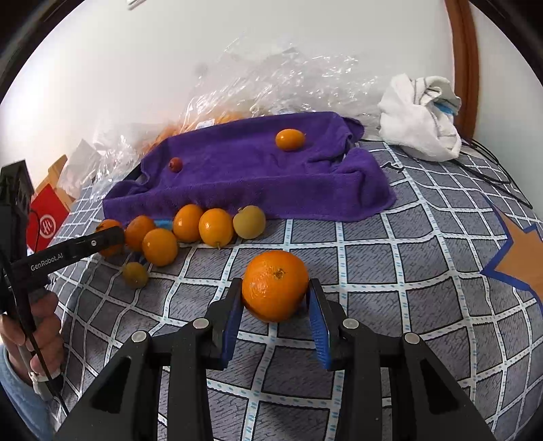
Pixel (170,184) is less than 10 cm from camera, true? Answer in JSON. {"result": false}
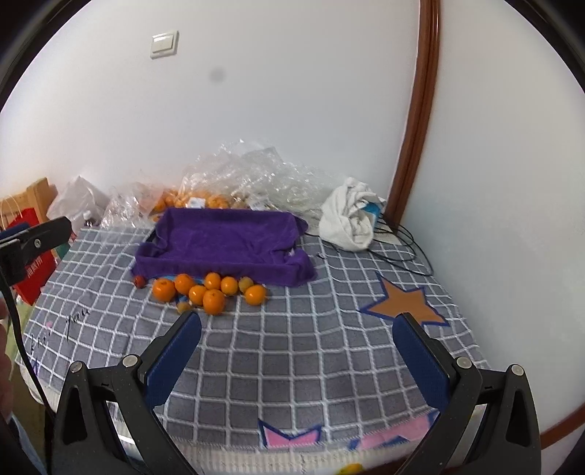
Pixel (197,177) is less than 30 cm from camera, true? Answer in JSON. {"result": false}
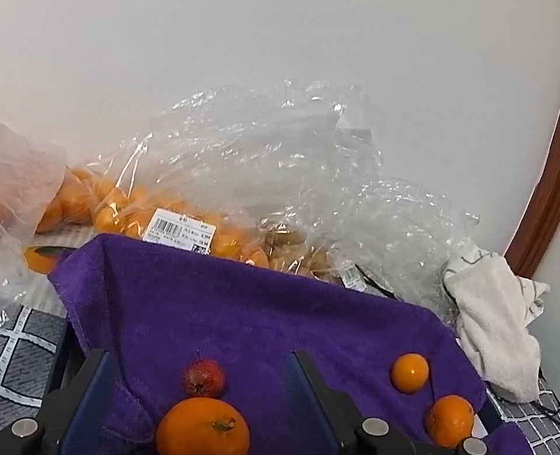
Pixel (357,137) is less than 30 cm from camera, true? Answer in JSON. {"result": false}
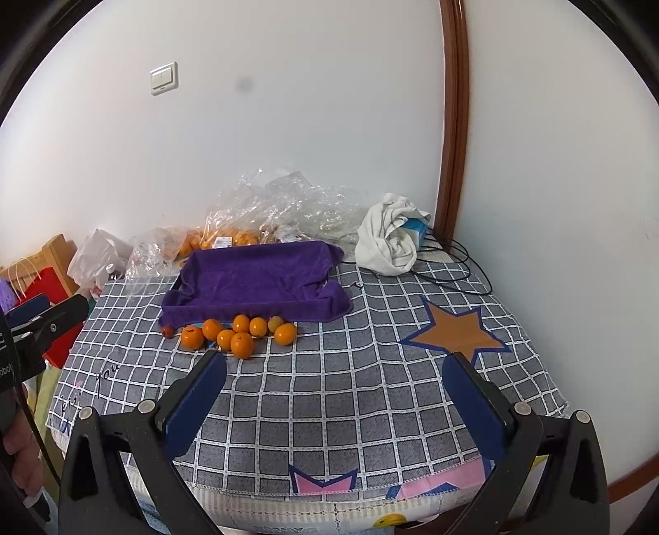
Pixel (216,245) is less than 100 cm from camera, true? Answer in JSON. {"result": true}
